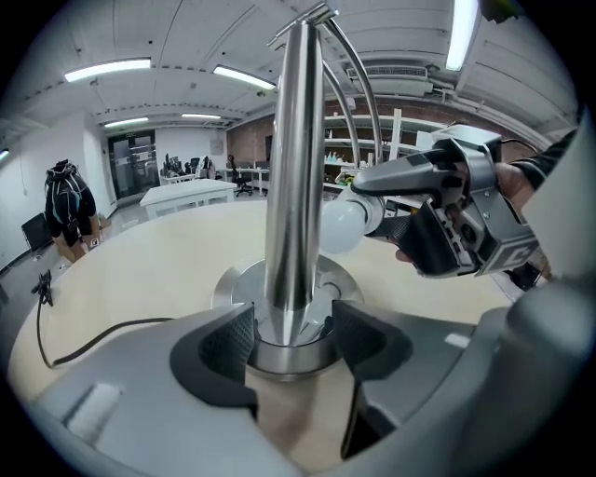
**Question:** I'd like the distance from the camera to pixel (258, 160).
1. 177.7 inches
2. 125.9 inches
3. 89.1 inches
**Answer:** 1. 177.7 inches

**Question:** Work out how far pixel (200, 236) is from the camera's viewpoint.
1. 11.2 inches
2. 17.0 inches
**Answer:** 1. 11.2 inches

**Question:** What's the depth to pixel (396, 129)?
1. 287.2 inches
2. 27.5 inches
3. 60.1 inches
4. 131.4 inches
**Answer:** 3. 60.1 inches

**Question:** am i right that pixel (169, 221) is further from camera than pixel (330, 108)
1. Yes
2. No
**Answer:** 2. No

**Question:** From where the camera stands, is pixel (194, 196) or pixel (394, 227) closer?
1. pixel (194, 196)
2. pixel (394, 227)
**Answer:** 2. pixel (394, 227)

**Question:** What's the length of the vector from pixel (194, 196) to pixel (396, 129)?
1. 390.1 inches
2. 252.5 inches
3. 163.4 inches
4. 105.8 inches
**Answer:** 4. 105.8 inches

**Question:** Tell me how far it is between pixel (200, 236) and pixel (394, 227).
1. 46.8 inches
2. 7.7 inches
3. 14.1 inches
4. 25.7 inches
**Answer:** 3. 14.1 inches

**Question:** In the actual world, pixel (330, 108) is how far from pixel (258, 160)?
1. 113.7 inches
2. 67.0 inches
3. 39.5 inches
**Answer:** 1. 113.7 inches

